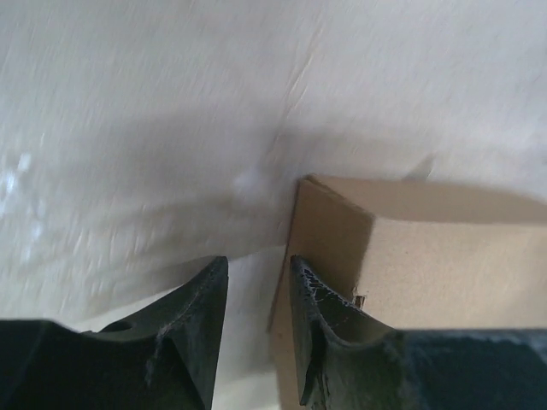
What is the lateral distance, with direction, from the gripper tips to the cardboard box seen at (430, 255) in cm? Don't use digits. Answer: right: seven centimetres
